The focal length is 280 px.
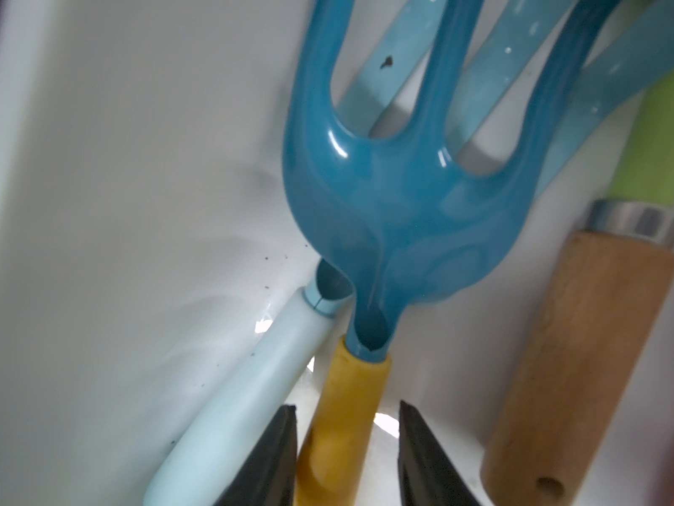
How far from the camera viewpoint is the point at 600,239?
2.72 inches

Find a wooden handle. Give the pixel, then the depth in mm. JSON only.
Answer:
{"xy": [583, 350], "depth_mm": 70}

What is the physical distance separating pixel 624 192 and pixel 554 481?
0.241 feet

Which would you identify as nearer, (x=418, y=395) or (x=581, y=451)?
(x=581, y=451)

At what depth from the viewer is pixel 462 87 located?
0.270 feet

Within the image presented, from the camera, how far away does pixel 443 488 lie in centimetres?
6.0

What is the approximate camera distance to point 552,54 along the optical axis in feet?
0.254

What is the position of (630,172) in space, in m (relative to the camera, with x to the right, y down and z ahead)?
(0.076, -0.019, 0.071)

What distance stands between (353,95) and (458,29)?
3.4cm

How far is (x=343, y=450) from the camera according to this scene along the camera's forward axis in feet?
0.264

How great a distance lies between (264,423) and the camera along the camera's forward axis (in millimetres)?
99

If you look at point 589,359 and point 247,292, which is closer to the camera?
point 589,359

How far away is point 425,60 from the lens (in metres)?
0.084

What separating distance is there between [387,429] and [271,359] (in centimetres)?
5.2

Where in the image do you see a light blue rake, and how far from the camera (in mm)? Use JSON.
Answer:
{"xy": [233, 417], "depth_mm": 97}

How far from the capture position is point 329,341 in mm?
105

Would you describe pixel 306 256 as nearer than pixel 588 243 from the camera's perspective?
No

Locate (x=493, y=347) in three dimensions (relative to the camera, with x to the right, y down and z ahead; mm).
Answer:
(53, 30, 94)

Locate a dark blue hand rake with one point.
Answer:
[388, 209]

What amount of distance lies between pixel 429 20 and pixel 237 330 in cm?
11.4
